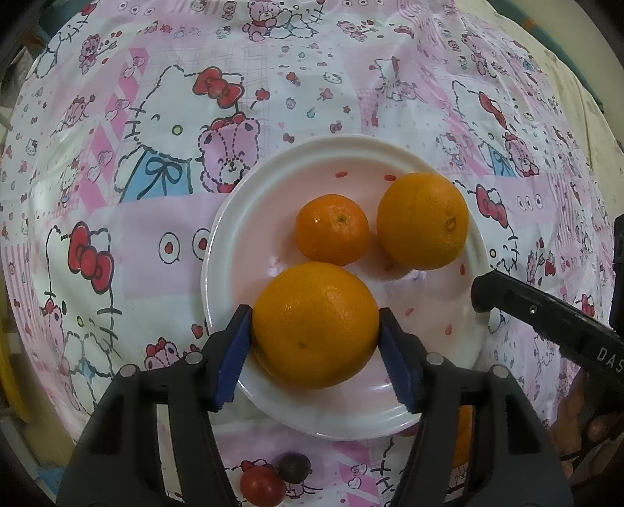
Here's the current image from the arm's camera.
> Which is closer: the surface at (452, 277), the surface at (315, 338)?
the surface at (315, 338)
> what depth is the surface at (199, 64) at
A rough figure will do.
6 inches
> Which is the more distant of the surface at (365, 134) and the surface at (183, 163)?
the surface at (365, 134)
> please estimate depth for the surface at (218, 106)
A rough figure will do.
6 inches
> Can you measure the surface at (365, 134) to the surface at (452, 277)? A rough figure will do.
5 inches
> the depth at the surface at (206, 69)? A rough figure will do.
6 inches
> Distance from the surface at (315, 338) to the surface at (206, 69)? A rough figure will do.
9 inches
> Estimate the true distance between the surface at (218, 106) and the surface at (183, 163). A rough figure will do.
2 inches
